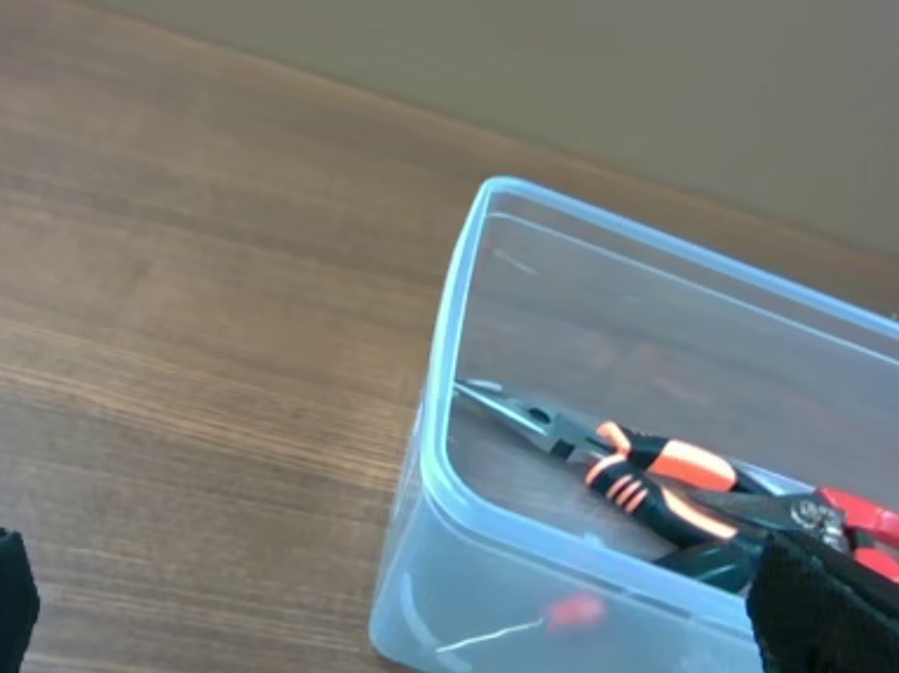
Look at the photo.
Q: The container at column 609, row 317 sideways from the fingers: how far?
A: 0.095 m right.
Q: What is the remaining forward travel for the fingers to reach the container?
A: 0.236 m.
